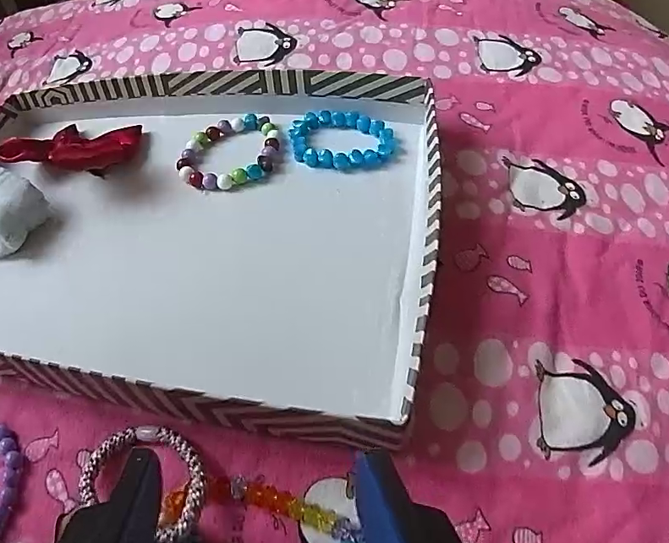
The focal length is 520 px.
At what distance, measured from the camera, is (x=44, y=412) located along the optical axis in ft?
0.715

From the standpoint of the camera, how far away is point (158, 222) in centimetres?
29.2

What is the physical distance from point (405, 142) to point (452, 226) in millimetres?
75

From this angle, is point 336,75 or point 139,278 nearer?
point 139,278

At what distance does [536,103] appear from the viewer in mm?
344

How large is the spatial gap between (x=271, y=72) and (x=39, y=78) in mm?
267

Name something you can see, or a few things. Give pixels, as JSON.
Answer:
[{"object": "braided bracelet", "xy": [196, 476]}, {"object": "striped tray", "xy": [424, 257]}, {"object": "colourful bead chain", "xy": [288, 513]}]

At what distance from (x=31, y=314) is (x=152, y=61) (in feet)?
0.852

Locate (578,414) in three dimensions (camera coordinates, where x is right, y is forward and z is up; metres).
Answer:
(0.113, 0.212, -0.060)

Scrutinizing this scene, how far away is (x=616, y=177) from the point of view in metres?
0.304

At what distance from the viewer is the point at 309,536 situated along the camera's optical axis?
18.5cm

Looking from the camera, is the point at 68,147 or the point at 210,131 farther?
the point at 210,131

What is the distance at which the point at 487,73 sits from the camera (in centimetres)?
36.5

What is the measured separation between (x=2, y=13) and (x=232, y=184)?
725 mm

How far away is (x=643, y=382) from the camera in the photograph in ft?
0.723

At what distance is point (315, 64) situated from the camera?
0.385 m

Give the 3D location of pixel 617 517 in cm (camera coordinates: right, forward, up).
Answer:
(12.6, 18.2, -9.8)

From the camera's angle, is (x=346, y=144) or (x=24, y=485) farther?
(x=346, y=144)
